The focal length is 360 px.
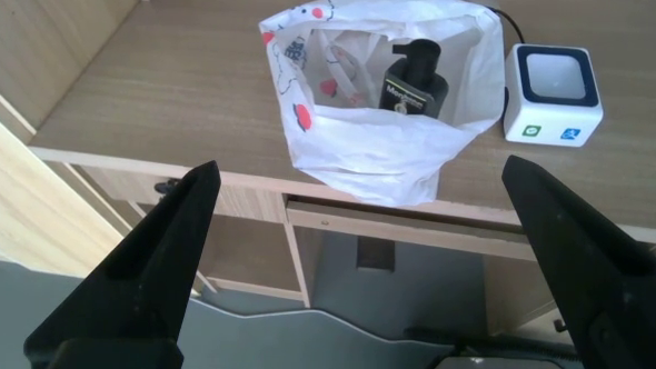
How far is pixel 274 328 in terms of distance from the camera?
3.337 ft

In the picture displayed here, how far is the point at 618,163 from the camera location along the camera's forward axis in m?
0.450

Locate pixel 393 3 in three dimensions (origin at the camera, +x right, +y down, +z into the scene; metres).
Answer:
(0.084, -0.231, 0.468)

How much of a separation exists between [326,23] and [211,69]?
0.184m

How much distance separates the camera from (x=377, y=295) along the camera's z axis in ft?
3.496

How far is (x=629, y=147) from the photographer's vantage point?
46.5 cm

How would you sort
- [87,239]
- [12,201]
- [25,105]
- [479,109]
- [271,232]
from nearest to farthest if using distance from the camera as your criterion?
[479,109] < [25,105] < [12,201] < [87,239] < [271,232]

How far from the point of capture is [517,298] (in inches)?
34.28

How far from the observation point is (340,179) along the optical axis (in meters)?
0.387

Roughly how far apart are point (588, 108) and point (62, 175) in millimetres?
702

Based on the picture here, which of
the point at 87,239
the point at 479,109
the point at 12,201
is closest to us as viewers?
the point at 479,109

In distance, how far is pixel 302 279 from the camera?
2.701ft

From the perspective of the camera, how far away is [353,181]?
38.2 cm

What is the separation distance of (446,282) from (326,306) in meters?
0.363

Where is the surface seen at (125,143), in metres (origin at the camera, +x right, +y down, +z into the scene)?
(-0.256, -0.051, 0.459)

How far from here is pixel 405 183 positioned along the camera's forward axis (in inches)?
15.04

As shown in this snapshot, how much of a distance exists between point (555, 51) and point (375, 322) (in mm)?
808

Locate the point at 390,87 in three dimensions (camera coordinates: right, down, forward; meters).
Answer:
(0.068, -0.104, 0.396)

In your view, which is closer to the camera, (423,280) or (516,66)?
(516,66)

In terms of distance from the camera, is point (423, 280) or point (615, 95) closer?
point (615, 95)

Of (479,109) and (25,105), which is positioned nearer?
(479,109)

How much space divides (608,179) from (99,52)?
72.5 centimetres

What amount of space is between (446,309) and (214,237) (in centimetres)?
69.2
